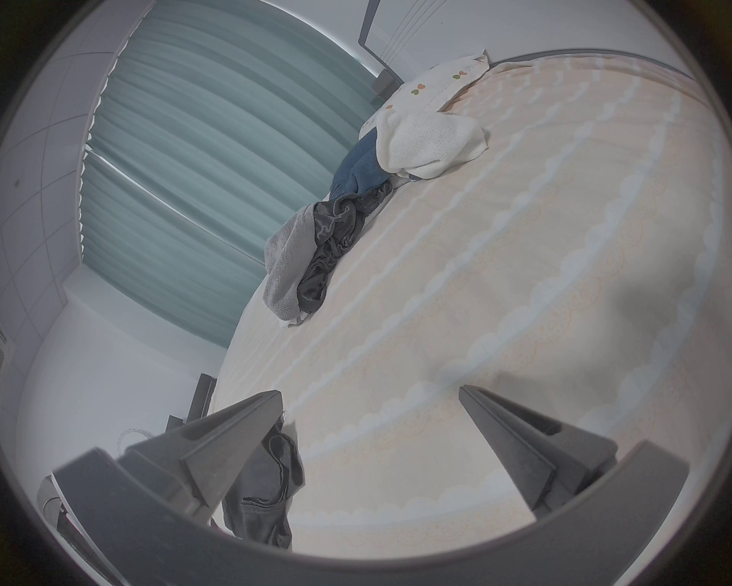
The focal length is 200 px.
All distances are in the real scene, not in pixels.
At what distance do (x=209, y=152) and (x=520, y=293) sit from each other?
1.817 meters

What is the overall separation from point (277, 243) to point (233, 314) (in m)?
2.150

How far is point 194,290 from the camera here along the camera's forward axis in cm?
170.1

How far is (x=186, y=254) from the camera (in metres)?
1.445

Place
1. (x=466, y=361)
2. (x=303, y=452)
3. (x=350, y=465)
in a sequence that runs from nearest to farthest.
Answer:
(x=466, y=361)
(x=350, y=465)
(x=303, y=452)

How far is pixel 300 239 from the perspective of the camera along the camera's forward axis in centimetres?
33.3

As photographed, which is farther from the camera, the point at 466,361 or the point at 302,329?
the point at 302,329

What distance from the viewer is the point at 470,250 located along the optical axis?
0.162 meters

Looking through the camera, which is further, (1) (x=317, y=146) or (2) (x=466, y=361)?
(1) (x=317, y=146)

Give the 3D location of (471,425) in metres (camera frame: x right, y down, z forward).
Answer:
(0.064, 0.080, 0.098)

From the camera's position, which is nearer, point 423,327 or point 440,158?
point 423,327

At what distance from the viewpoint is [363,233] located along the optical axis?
36.6cm

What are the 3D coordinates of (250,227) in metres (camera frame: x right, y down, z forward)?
(-0.947, -0.541, 1.439)

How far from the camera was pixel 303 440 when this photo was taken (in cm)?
20.4

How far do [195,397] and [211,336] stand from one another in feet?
2.662

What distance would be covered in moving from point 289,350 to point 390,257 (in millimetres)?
264

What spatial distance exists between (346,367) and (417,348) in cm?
9.4

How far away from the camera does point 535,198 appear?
0.415ft

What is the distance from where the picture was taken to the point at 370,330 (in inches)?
8.45

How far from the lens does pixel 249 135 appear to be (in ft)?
3.287

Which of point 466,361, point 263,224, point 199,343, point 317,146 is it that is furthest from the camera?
point 199,343

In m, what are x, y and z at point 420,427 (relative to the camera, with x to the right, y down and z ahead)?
(0.039, 0.095, 0.121)

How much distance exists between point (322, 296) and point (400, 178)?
260 mm
